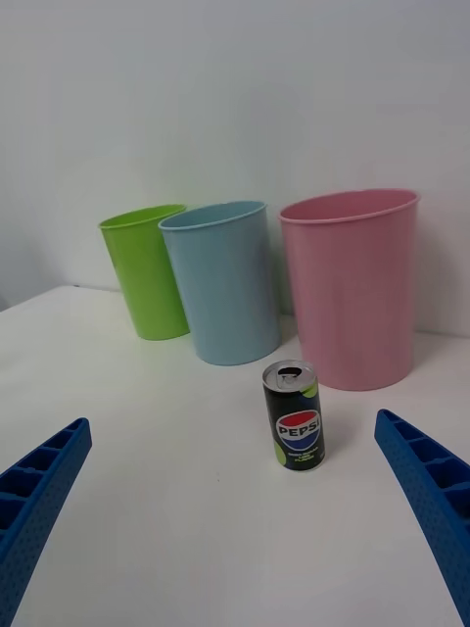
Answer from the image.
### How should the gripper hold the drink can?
Gently around its sides, without squeezing hard.

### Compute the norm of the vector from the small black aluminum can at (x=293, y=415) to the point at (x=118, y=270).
I'd say 45.3 cm.

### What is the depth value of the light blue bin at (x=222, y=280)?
Maybe 54.0 cm.

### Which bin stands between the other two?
The light blue bin stands between the green one and the pink one.

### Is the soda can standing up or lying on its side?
Standing upright.

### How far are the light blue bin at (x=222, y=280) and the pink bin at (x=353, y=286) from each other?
About 18.7 cm, straight-line.

